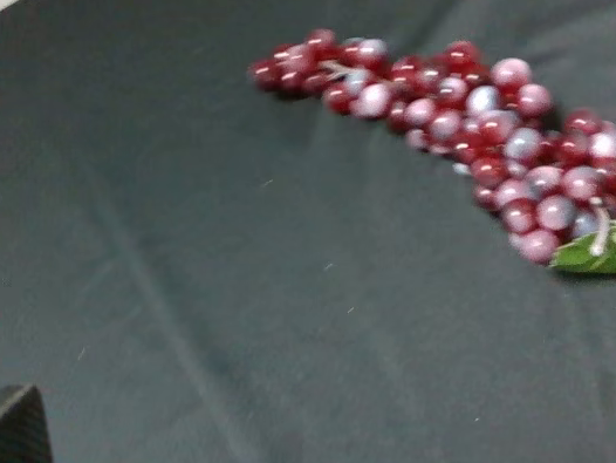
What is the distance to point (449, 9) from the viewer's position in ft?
1.583

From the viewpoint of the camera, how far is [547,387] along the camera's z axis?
375mm

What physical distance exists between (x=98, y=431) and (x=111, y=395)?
0.021 m

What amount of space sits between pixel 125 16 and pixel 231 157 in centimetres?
15.5

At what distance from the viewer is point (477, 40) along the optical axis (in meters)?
0.469

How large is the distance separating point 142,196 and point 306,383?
16.9 centimetres

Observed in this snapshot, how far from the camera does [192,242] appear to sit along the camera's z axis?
449 mm

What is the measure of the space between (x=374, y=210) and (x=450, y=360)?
101 millimetres

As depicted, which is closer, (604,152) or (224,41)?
(604,152)

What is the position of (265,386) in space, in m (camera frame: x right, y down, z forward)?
(-0.024, 0.088, 0.403)

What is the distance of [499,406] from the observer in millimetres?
376

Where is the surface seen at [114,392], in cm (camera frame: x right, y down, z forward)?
(-11.4, 9.5, 41.9)

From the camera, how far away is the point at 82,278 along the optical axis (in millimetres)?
454

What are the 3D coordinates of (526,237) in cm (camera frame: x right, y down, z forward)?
(11.2, 0.3, 36.9)

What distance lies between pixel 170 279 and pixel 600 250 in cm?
24.6

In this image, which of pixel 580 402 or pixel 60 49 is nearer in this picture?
pixel 580 402

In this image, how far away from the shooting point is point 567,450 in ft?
1.187

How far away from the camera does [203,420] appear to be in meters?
0.402

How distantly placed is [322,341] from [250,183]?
4.58 inches

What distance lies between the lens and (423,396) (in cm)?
38.5

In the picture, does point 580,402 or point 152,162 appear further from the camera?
point 152,162
